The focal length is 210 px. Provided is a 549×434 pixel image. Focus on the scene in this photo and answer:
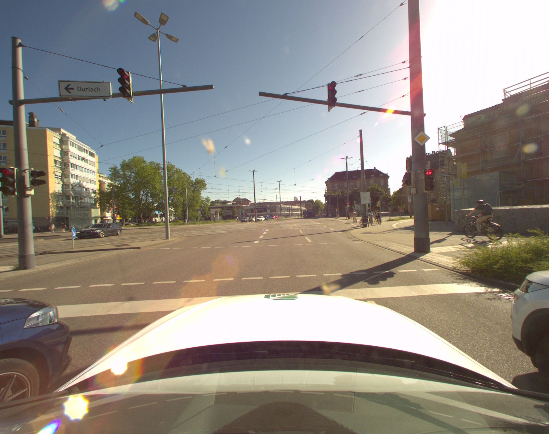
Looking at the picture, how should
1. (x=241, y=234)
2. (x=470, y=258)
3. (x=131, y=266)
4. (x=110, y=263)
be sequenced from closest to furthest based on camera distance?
(x=470, y=258) < (x=131, y=266) < (x=110, y=263) < (x=241, y=234)

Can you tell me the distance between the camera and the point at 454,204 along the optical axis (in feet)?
64.8

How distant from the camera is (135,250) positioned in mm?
10000

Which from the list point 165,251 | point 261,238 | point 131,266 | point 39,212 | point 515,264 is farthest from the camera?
point 39,212

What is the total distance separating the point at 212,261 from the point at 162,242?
6.97 meters

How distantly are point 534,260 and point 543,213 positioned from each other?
9.38m

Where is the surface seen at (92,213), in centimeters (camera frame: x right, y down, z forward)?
(-3564, -47, 3942)

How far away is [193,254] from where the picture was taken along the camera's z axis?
862 centimetres

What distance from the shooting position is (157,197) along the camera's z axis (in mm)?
63465

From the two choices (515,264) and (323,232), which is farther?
(323,232)

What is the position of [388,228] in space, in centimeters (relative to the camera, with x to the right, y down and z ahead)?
(954, 111, 1778)

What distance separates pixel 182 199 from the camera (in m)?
65.6

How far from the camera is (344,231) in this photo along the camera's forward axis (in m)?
18.6

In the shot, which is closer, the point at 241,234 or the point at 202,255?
the point at 202,255

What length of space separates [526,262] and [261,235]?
13.9m

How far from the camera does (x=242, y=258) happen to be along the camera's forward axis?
25.1 feet

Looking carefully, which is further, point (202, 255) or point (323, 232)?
point (323, 232)

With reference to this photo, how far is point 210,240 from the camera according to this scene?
46.0ft

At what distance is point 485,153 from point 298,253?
96.9 feet

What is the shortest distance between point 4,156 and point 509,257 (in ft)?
250

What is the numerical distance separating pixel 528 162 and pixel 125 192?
74836 mm

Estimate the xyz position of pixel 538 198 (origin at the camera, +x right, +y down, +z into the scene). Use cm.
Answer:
(2325, -156, 1837)

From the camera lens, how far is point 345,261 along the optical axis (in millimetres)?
6783
